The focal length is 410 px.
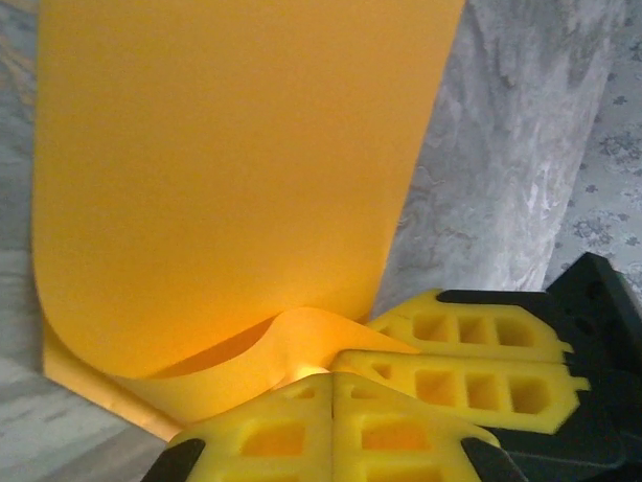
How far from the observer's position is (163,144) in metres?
0.065

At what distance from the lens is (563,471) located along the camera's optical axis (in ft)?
0.306

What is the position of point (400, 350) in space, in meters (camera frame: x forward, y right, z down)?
(0.117, 0.023, 0.031)

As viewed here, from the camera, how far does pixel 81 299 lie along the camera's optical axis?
0.061m

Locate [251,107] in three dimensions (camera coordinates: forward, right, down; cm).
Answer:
(7.6, -1.3, -2.5)

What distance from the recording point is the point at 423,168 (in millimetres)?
143

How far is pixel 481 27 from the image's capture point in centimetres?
14.6

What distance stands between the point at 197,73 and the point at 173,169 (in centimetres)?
1.6

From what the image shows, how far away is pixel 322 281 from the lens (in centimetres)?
11.2

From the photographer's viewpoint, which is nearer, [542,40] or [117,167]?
[117,167]

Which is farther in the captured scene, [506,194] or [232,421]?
[506,194]

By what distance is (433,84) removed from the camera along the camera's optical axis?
0.424 feet

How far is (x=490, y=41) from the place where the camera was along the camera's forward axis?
157 millimetres

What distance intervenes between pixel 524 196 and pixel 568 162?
155 mm

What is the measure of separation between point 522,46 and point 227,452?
0.679 ft

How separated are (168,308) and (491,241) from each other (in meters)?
0.221

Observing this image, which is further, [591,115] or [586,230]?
[586,230]

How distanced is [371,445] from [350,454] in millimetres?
15

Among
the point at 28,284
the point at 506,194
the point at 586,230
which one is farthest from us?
the point at 586,230

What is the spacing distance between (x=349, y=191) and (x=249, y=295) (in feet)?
0.128

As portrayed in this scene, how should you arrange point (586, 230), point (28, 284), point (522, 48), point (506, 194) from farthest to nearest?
point (586, 230)
point (506, 194)
point (522, 48)
point (28, 284)

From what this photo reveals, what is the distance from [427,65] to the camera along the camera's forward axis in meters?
0.122

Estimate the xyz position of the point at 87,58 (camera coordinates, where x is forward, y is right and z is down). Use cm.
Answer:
(5.3, -3.0, -2.4)
